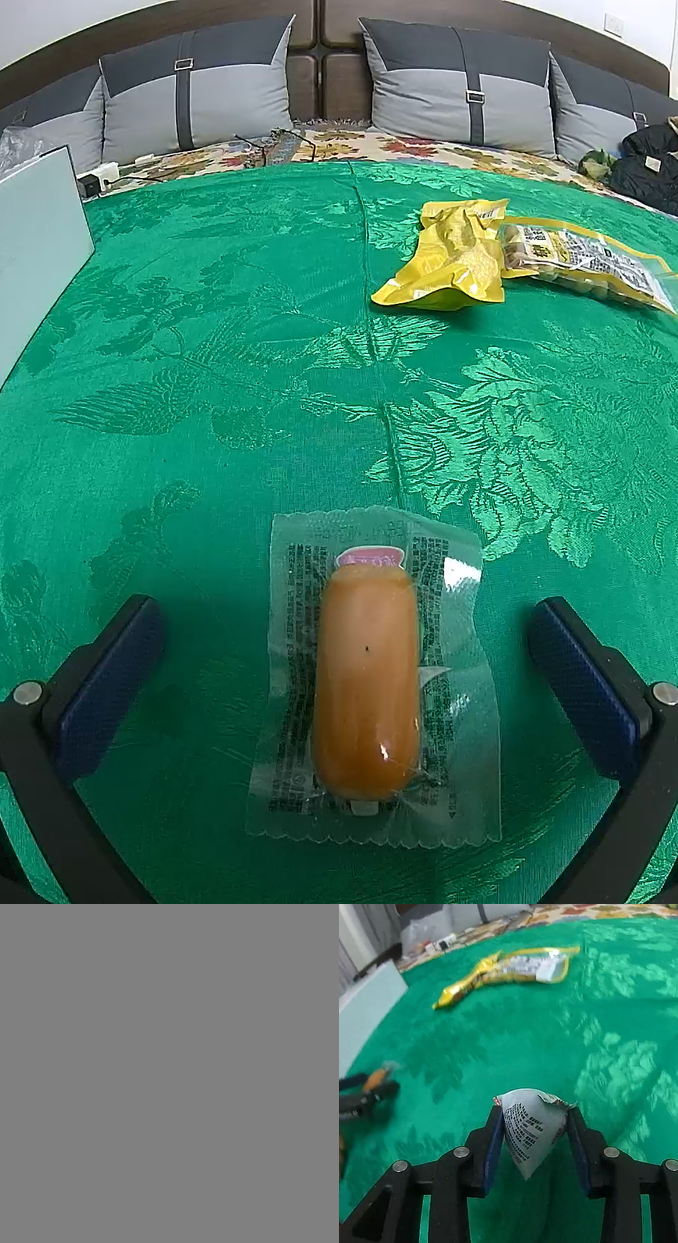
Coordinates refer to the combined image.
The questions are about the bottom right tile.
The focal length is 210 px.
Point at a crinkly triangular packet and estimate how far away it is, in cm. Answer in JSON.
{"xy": [532, 1129], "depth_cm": 10.3}
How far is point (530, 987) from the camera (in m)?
0.274
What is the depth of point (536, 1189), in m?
0.116
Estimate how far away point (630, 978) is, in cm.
23.0
